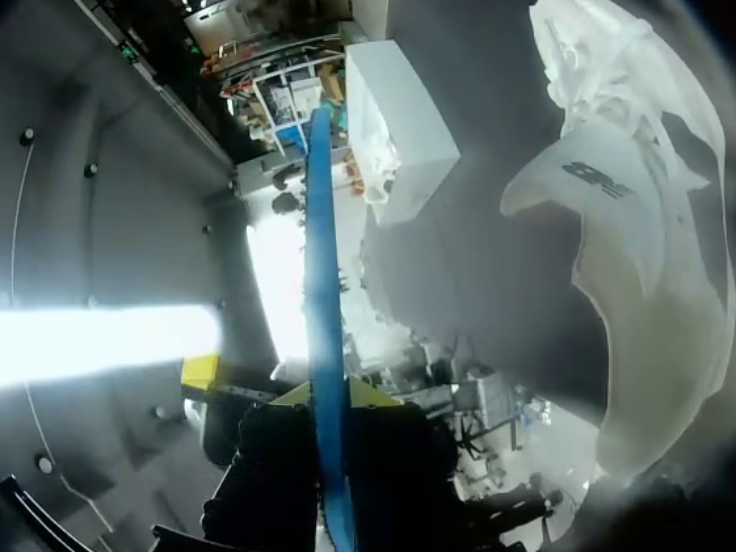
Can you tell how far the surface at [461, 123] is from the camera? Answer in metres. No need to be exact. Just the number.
0.34
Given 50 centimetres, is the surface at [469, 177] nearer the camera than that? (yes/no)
Yes
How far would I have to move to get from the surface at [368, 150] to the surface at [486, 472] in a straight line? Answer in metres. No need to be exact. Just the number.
3.50
